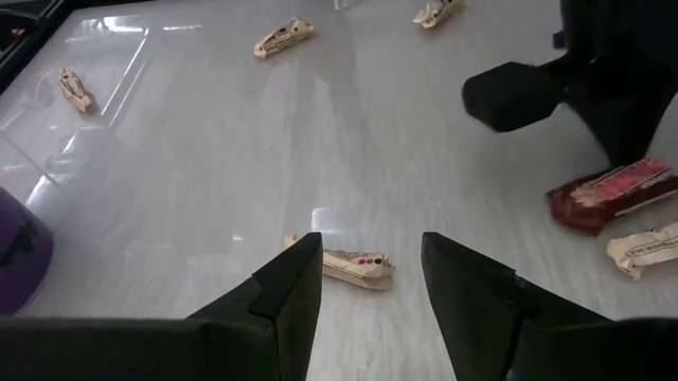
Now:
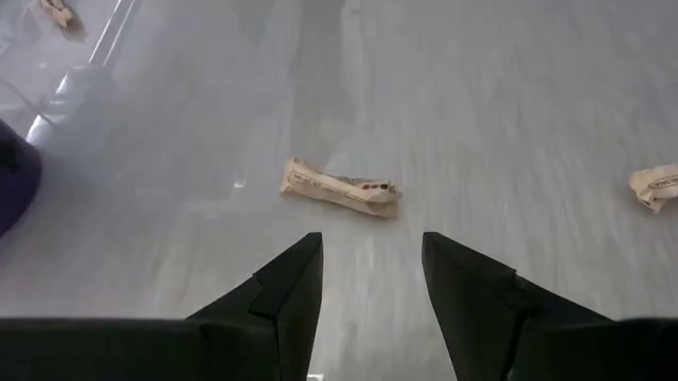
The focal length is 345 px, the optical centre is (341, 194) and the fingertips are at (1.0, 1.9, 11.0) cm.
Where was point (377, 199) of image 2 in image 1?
[372, 274]
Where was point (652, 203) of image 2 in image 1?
[631, 270]
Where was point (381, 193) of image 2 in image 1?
[376, 268]
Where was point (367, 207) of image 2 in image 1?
[362, 282]
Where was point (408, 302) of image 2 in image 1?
[405, 369]
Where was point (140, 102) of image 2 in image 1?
[143, 162]
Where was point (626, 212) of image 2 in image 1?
[610, 280]
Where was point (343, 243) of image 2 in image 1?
[341, 315]
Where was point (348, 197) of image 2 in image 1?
[344, 272]
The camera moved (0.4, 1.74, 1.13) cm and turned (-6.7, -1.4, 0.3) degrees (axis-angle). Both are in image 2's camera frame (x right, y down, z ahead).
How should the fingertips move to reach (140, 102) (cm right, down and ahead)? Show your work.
In image 1: (143, 162)
Lens distortion: small, but the parallax is too slight for a reliable depth
Depth ≈ 27.3 cm
Right of the camera ≈ -16.1 cm
Down from the camera ≈ -7.4 cm
From the fingertips = (right, down, depth) − fingertips = (-16.1, -7.4, 27.3) − (1.0, 1.9, 11.0) = (-17.1, -9.3, 16.3) cm
If I closed now, would that point be between the fingertips? no
